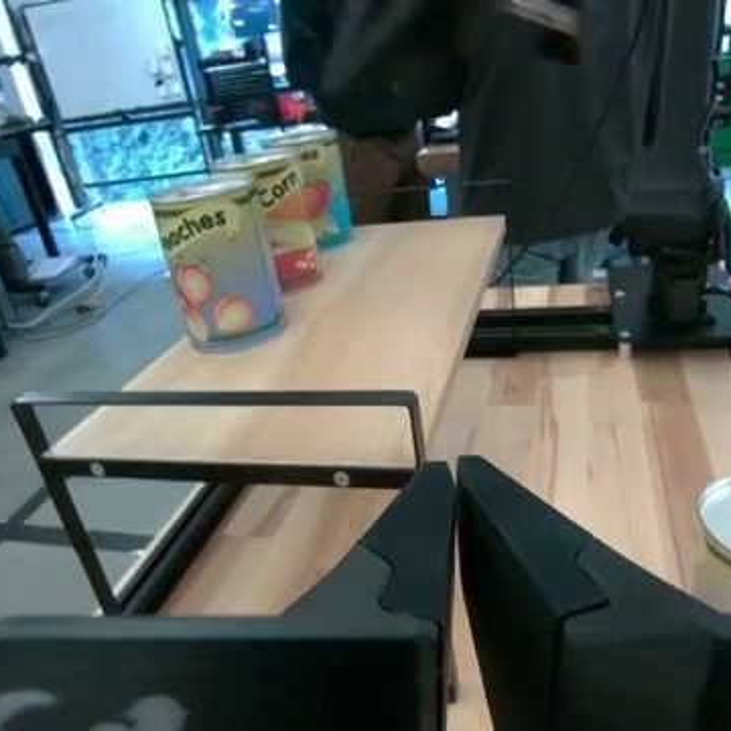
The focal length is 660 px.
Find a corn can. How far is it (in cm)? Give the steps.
Location: (275, 169)
Opposite edges: (250, 153), (320, 277)
Apparent size = sqrt((320 - 250)^2 + (277 - 153)^2) = 142 px
Real size ≈ 10.2 cm
Distance from the camera = focal length * real size / apparent size = 660 * 10.2 / 142 = 47.4 cm
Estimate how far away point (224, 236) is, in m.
0.387
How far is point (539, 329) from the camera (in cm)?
70.1
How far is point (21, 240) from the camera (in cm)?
417.3
